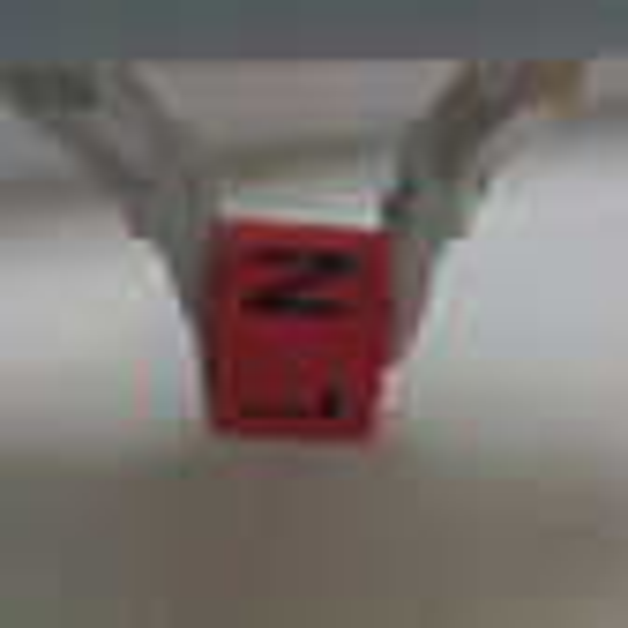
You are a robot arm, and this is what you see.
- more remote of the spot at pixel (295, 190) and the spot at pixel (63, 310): spot at pixel (295, 190)
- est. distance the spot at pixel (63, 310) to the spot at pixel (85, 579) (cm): 7.2
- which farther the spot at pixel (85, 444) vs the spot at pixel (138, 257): spot at pixel (138, 257)
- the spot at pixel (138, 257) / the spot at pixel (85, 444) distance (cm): 5.7
